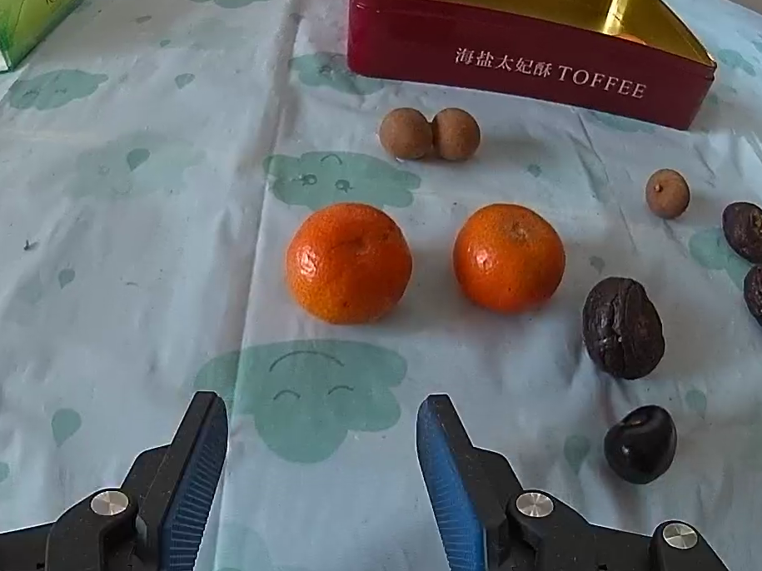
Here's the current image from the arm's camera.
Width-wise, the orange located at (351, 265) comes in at 41 millimeters.
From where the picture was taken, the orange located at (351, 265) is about 158 millimeters away.
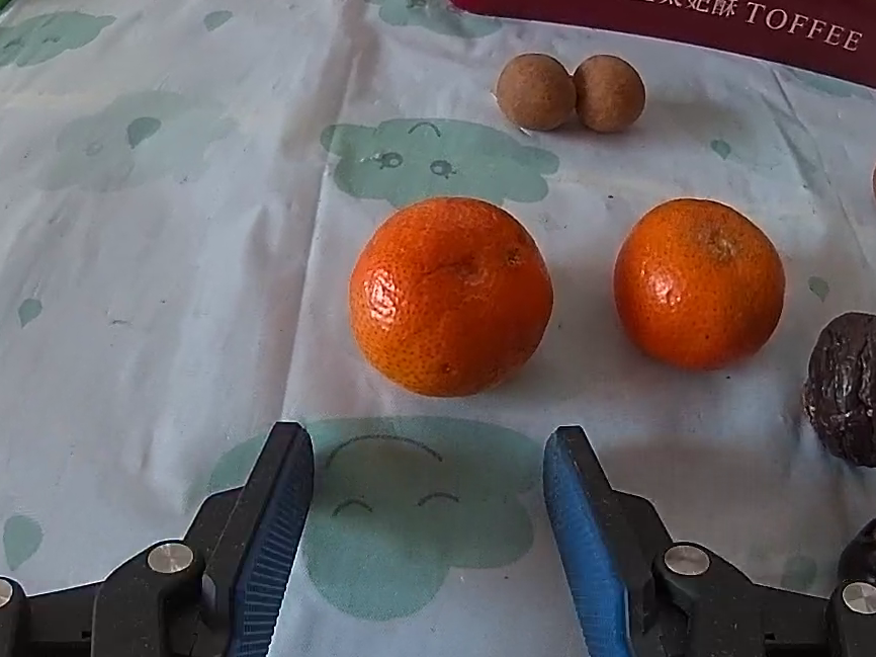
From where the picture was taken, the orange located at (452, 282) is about 116 millimeters away.
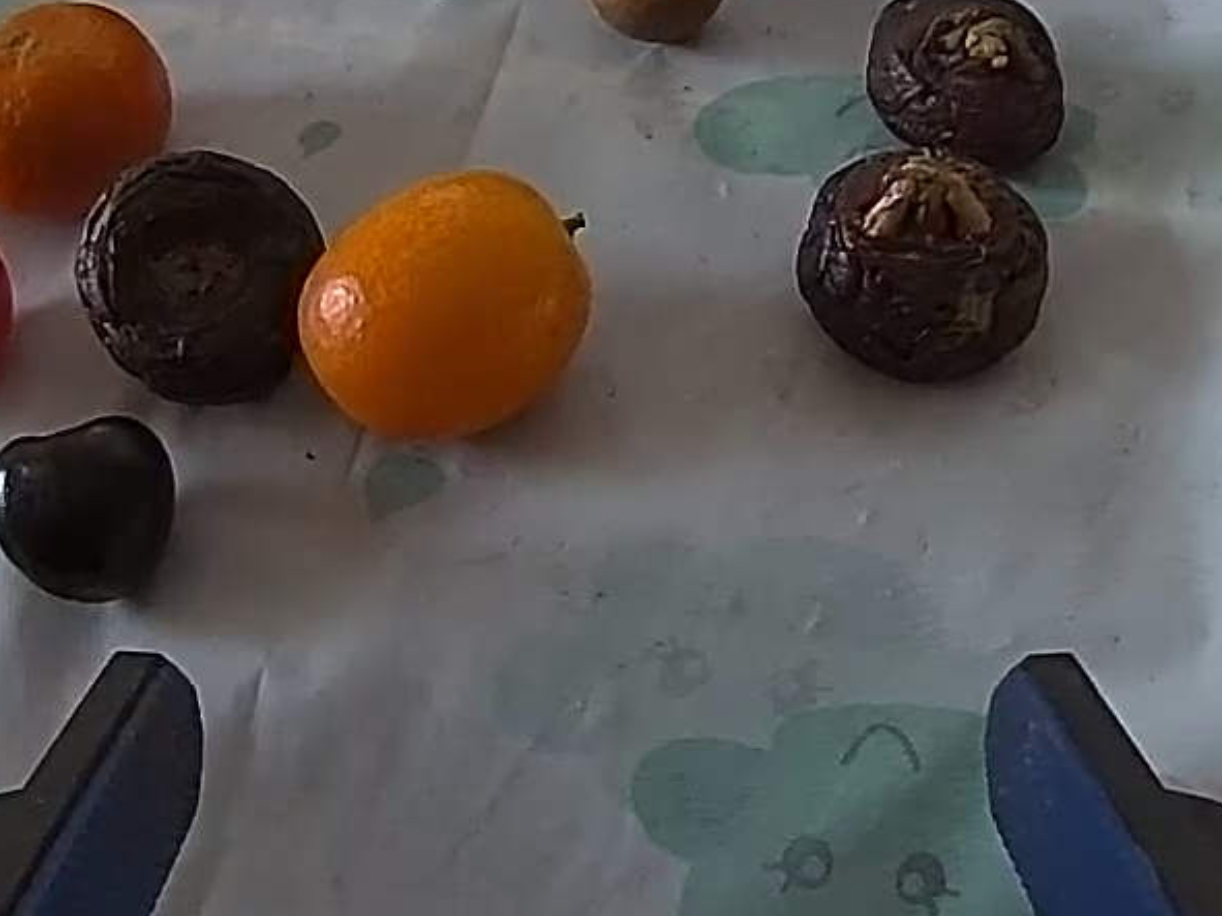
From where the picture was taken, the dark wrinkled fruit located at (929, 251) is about 174 millimeters away.
